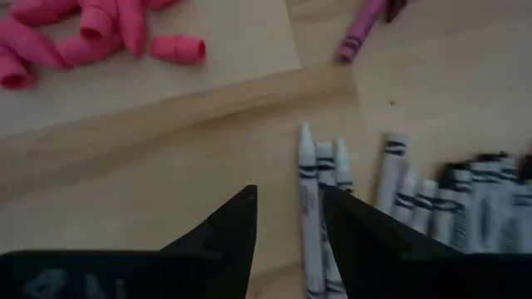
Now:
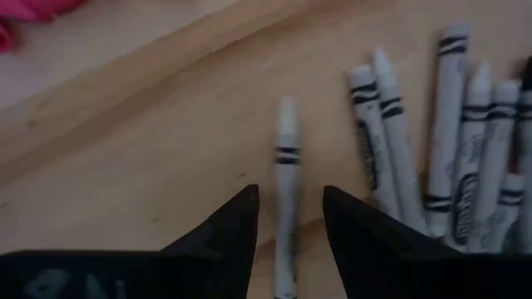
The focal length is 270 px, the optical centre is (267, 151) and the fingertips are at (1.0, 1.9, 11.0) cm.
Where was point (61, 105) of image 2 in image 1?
[63, 142]
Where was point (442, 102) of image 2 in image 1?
[382, 189]
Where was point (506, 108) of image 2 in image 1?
[425, 200]
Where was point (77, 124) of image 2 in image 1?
[77, 160]
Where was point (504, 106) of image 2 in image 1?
[424, 199]
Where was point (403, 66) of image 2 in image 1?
[356, 157]
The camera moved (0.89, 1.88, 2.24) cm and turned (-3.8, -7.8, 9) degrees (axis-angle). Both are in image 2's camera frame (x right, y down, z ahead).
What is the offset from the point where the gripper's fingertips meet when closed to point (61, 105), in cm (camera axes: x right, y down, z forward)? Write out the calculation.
Same point in image 1: (63, 142)
Lens distortion: small
Without the rotation = (63, 142) rotated by (3.8, 7.8, -9) degrees = (115, 152)
Disparity in x = 115 - 61 = 54 px
Pixels from centre = 115 - 267 = -152 px
Depth = (focal length × move right - pixels from centre × move ahead) / disparity = (270 × 0.89 - (-152) × 2.24) / 54 = (240.3 - (-340.48)) / 54 = 580.78 / 54 = 10.8 cm
Right of the camera = (x - centre x) × depth / focal length = (61 - 267) × 10.8 / 270 = -8.2 cm
Down from the camera = (y - centre y) × depth / focal length = (105 - 151) × 10.8 / 270 = -1.8 cm
Offset = (right, down, depth) - fingertips = (-8.2, -1.8, 10.8) - (1.0, 1.9, 11.0) = (-9.2, -3.7, -0.2) cm
Would the fingertips close on that exact spot? no
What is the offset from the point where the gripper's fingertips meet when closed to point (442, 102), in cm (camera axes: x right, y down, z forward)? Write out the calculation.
Same point in image 1: (382, 189)
Lens distortion: small
Without the rotation = (382, 189) rotated by (3.8, 7.8, -9) degrees = (431, 150)
Disparity in y = 150 - 102 = 48 px
Pixels from centre = 150 - 151 = -1 px
Depth = (focal length × move down - pixels from centre × move ahead) / disparity = (270 × 1.88 - (-1) × 2.24) / 48 = (507.6 - (-2.24)) / 48 = 509.84 / 48 = 10.6 cm
Right of the camera = (x - centre x) × depth / focal length = (442 - 267) × 10.6 / 270 = 6.9 cm
Down from the camera = (y - centre y) × depth / focal length = (102 - 151) × 10.6 / 270 = -1.9 cm
Offset = (right, down, depth) - fingertips = (6.9, -1.9, 10.6) - (1.0, 1.9, 11.0) = (5.9, -3.8, -0.4) cm
Would the fingertips close on that exact spot? no
